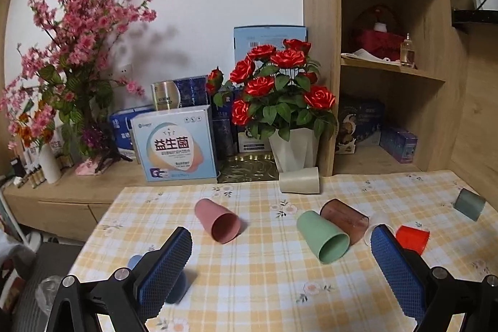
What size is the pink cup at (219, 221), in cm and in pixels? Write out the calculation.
Real size ≈ 11.3 cm
Endpoints: (198, 200), (235, 237)
Apparent size = √((235 − 198)² + (237 − 200)²) = 52 px
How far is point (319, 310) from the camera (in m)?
0.293
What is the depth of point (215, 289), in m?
0.328
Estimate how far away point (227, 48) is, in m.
0.778
